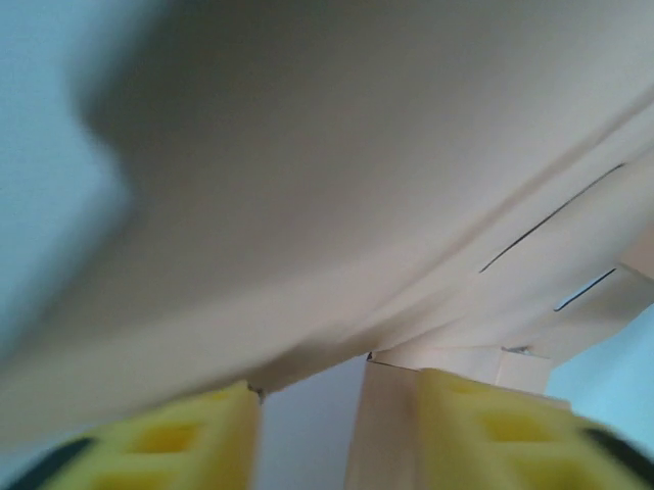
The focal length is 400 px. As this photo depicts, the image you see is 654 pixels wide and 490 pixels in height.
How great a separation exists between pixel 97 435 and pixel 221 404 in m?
0.021

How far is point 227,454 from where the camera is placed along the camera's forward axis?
0.231ft

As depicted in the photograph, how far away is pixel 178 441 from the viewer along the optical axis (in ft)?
0.242

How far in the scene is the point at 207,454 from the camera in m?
0.061

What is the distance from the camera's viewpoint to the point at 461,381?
0.083 m

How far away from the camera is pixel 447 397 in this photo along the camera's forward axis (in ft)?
0.247

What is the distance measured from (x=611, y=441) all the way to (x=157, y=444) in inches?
2.98

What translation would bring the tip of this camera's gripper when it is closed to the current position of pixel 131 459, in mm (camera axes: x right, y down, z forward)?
(-31, -2, -33)

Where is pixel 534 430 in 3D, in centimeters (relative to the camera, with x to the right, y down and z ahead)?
(3.6, 3.2, 6.8)

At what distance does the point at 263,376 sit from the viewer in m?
0.103

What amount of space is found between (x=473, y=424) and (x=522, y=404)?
0.039 ft

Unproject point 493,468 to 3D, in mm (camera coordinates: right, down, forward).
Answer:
(24, 31, 55)

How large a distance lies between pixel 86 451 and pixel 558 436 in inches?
2.92

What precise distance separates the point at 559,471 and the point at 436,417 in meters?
0.022

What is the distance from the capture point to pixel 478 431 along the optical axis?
65mm

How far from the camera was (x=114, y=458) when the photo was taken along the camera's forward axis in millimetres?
60

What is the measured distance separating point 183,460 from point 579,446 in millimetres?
59

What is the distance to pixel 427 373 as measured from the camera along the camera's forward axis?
0.087 metres

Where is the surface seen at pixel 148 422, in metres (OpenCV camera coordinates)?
(-0.032, 0.032, 0.071)
